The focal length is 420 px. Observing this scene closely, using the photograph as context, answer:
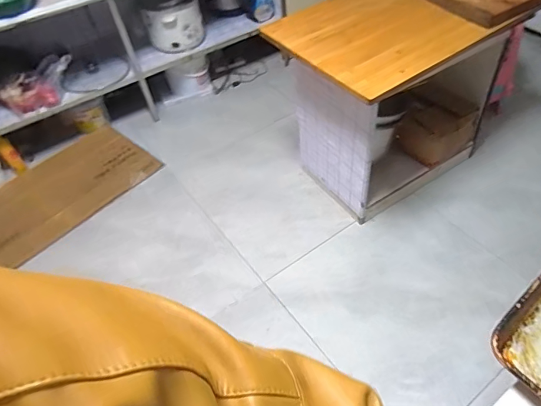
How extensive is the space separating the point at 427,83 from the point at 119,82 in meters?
1.511

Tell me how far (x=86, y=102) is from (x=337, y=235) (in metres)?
1.408

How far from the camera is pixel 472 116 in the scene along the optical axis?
1.778 meters

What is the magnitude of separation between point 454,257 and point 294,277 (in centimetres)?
66.9

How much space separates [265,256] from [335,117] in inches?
25.26

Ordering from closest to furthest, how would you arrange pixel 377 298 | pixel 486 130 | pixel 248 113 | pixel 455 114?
pixel 377 298
pixel 455 114
pixel 486 130
pixel 248 113

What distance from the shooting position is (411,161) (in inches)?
73.35

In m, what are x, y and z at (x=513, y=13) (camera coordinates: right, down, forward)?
(0.838, -0.654, 1.391)

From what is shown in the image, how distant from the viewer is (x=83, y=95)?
222.7 cm

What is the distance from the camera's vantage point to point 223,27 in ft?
8.256

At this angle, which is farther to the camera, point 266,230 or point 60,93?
point 60,93

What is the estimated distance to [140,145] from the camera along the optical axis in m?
2.372

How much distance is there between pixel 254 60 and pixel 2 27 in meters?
1.396

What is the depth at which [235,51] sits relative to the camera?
9.102 ft

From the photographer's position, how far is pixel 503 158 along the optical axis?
1959 millimetres

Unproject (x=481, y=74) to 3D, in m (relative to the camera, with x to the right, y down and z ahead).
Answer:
(0.873, -0.530, 1.663)

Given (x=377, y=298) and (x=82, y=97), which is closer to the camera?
(x=377, y=298)

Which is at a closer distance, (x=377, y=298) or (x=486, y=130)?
(x=377, y=298)

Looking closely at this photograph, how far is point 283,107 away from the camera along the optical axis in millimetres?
2392

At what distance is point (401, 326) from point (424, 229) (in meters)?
0.471

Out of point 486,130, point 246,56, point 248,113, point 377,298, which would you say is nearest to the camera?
point 377,298

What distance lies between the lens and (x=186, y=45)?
2.345 m

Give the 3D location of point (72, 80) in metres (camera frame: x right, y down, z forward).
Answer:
(-0.964, -0.602, 2.242)
